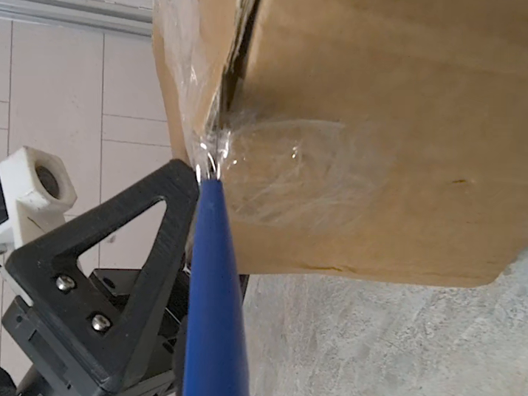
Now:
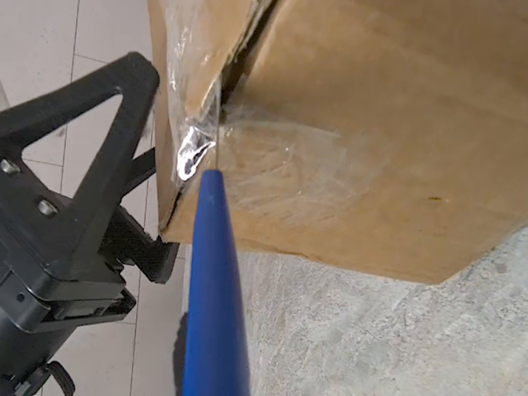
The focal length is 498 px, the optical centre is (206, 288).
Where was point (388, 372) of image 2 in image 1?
[415, 382]
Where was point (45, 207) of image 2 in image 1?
moved
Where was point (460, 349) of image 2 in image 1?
[478, 352]
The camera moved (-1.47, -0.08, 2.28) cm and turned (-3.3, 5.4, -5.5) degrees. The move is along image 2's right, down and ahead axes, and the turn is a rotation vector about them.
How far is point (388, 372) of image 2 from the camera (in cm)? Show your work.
Same point in image 1: (415, 382)
Lens distortion: small, but non-square pixels can throw off triangulation
Estimated depth ~ 30.7 cm
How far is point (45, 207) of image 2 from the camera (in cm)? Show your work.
Same point in image 1: it moved, so can't triangulate
Estimated depth ~ 18.5 cm
